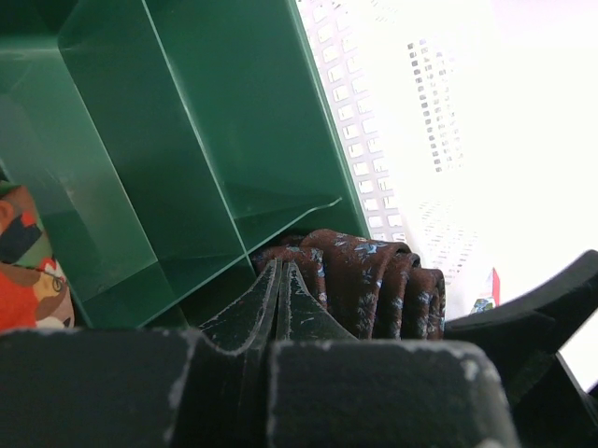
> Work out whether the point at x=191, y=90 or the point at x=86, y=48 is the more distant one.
the point at x=191, y=90
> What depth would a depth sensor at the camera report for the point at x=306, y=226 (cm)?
18.9 cm
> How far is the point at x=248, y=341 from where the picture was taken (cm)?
7.2 cm
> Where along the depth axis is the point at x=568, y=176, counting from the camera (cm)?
60.6 cm
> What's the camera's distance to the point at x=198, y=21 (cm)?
17.5 cm
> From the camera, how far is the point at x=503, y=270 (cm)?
69.5 cm
